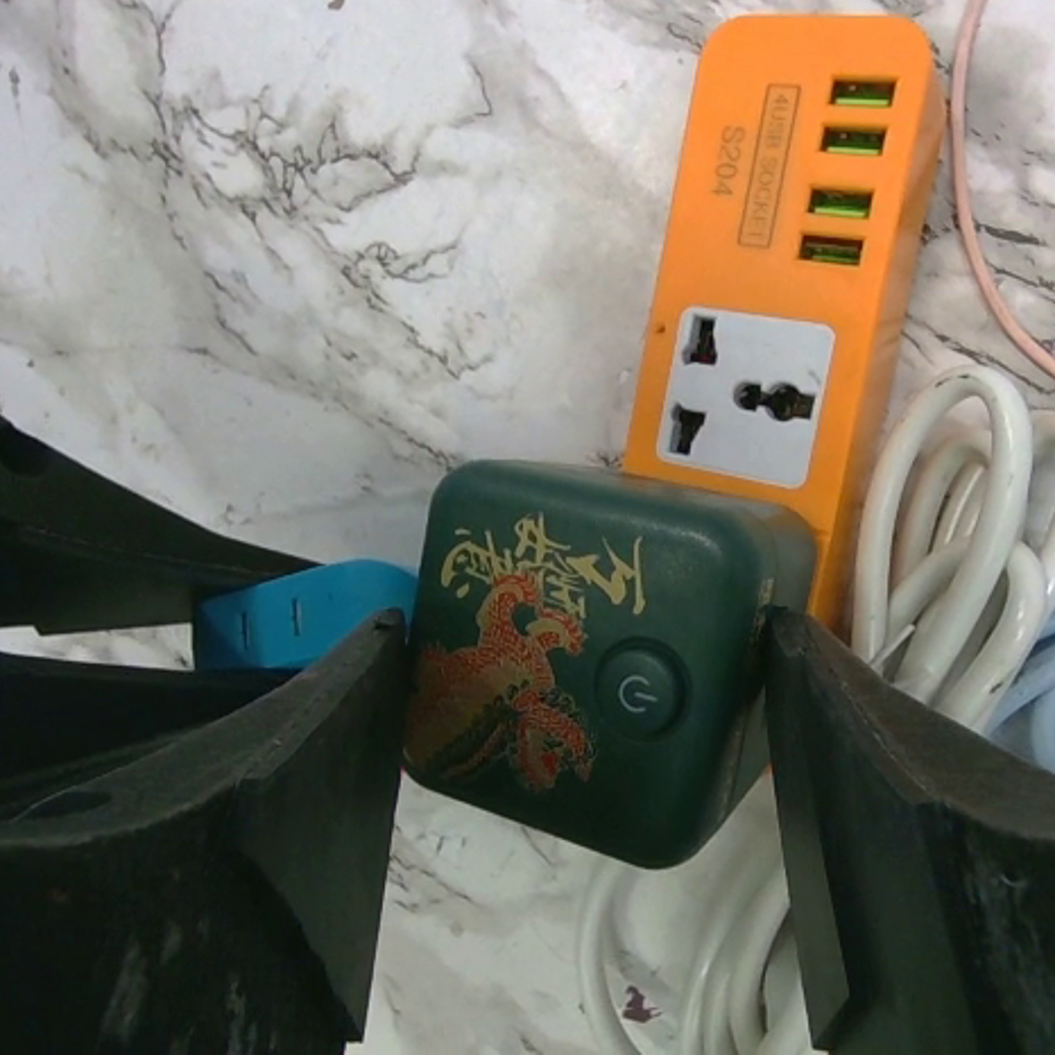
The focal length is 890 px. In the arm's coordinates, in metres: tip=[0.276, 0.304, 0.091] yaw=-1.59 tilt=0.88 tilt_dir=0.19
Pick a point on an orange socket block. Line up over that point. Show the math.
Orange socket block: pixel (813, 125)
Spot straight below the gripper: (608, 634)
Gap right in the image: about 0.032 m
Gap up in the image: about 0.098 m
Image right, in the arm's axes = (cos(yaw), sin(yaw)) = (cos(-1.59), sin(-1.59)) = (-0.019, -1.000)
Image up, in the arm's axes = (-sin(yaw), cos(yaw)) = (1.000, -0.019)
Move = gap right * image right + gap up * image up = 0.032 * (-0.019, -1.000) + 0.098 * (1.000, -0.019) = (0.097, -0.034) m
Target = tip + move = (0.276, 0.304) + (0.097, -0.034) = (0.373, 0.270) m
Length of the move = sqrt(0.097^2 + (-0.034)^2) = 0.103 m
Lined up to begin with (within 0.02 m)? 0.103 >= 0.02, so no
